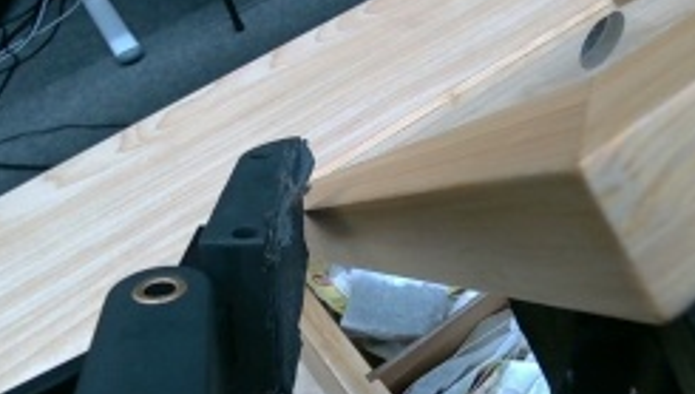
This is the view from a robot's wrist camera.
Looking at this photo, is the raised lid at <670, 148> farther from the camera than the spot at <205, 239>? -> No.
